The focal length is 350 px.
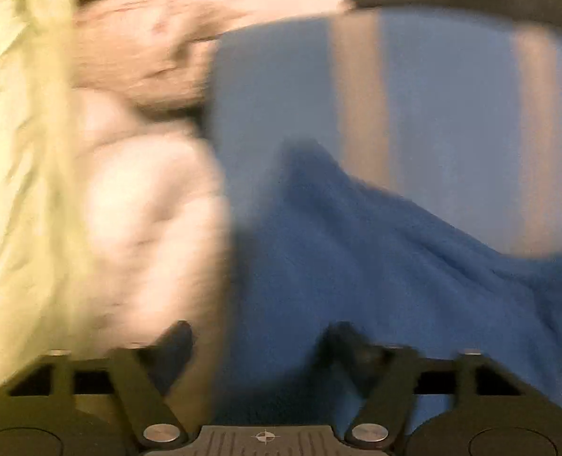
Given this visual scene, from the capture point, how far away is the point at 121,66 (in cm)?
31.0

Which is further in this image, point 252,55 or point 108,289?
point 252,55

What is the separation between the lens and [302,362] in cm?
12.6

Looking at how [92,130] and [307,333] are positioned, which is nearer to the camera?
[307,333]

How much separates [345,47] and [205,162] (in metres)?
0.185

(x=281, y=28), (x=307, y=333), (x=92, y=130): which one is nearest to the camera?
(x=307, y=333)

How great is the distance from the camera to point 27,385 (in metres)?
0.067

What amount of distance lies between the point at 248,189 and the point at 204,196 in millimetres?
45

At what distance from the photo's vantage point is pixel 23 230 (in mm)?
150

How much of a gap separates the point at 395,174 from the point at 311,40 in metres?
0.157

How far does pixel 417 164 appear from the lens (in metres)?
0.315

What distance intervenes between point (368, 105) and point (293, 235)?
0.208m

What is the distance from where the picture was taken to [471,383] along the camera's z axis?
0.072m

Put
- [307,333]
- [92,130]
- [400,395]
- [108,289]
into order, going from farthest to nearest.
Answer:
[92,130] > [108,289] > [307,333] > [400,395]

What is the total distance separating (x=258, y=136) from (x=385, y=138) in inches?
4.98

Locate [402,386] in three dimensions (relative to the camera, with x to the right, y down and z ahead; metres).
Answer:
(0.030, 0.038, 0.075)

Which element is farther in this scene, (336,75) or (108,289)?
(336,75)

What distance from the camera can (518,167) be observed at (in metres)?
0.289

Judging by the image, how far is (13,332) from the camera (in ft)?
0.440

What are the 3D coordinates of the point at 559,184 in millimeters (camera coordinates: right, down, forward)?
(294, -50, 280)

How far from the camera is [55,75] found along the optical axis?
0.184 meters

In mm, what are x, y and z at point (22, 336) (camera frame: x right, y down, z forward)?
(-135, 55, 139)

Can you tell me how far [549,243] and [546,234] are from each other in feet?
0.046
